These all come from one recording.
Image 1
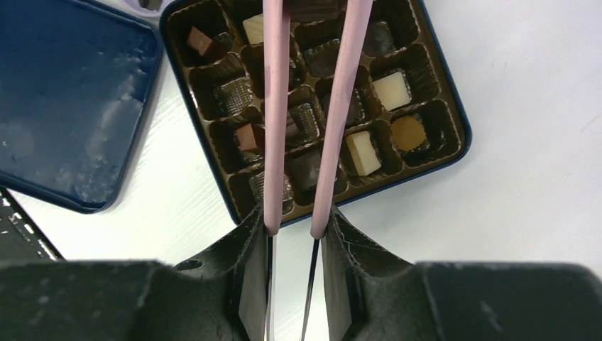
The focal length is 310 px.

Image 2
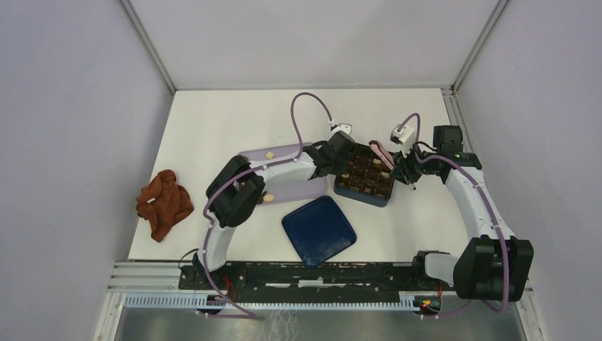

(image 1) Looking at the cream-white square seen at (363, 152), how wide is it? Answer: approximately 1.8 centimeters
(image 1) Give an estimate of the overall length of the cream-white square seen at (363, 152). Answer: approximately 3.3 centimeters
